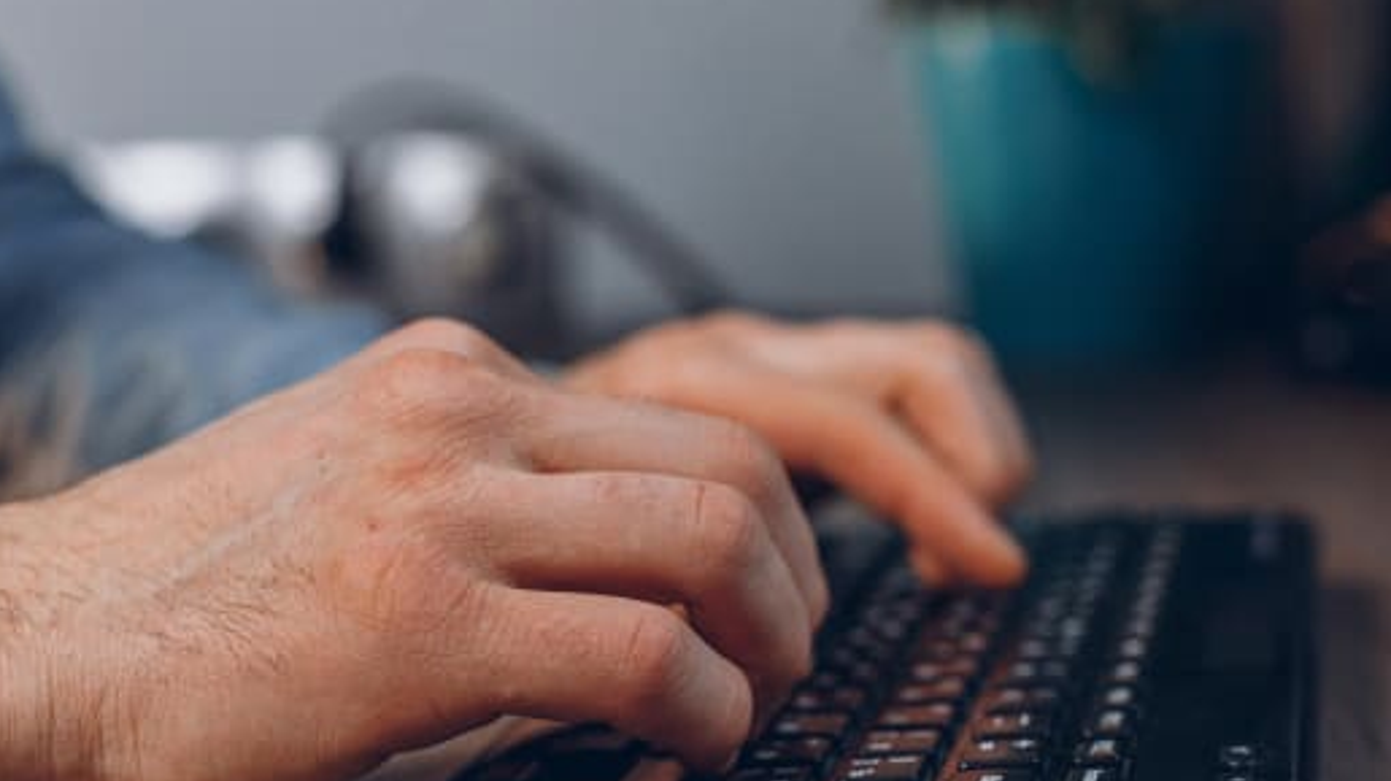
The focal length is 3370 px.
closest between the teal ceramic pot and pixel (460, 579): Pixel (460, 579).
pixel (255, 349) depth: 95 cm.
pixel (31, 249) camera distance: 105 cm.
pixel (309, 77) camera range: 148 cm.
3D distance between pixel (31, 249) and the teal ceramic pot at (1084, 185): 42 cm.
